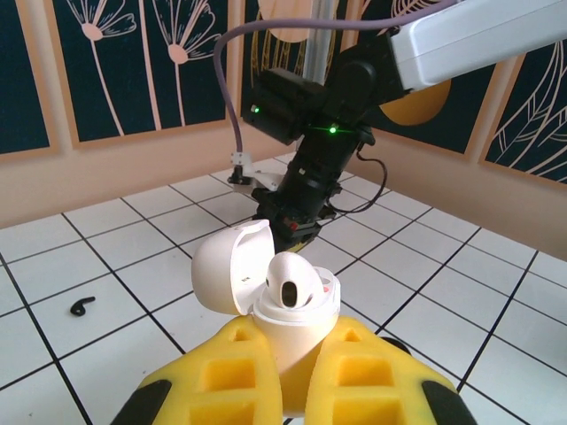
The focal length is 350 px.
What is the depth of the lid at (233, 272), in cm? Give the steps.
Real size ≈ 2.1 cm
Opposite edges: (233, 227), (233, 313)
Size in pixels = 313 - 227 = 86 px
Depth = focal length × real size / size in pixels = 350 × 2.1 / 86 = 8.5 cm
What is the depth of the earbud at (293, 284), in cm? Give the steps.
Real size ≈ 1.3 cm
Opposite edges: (274, 255), (306, 303)
Size in pixels = √((306 - 274)² + (303 - 255)²) = 58 px
Depth = focal length × real size / size in pixels = 350 × 1.3 / 58 = 7.8 cm
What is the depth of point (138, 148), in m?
0.653
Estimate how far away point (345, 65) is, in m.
0.308
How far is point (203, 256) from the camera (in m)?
0.085
